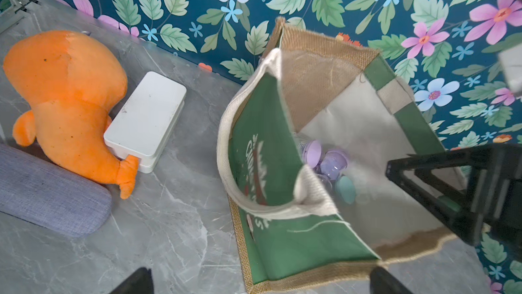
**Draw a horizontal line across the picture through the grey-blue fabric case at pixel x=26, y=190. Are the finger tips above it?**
No.

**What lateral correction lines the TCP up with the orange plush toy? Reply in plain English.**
24.6 cm to the left to line up with the orange plush toy.

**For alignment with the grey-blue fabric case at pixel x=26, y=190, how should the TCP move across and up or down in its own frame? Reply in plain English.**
To center the grey-blue fabric case at pixel x=26, y=190 on the tool axis, the gripper moves 26.4 cm to the left and 5.7 cm down.

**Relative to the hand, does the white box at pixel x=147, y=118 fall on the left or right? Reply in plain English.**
Left, I think.

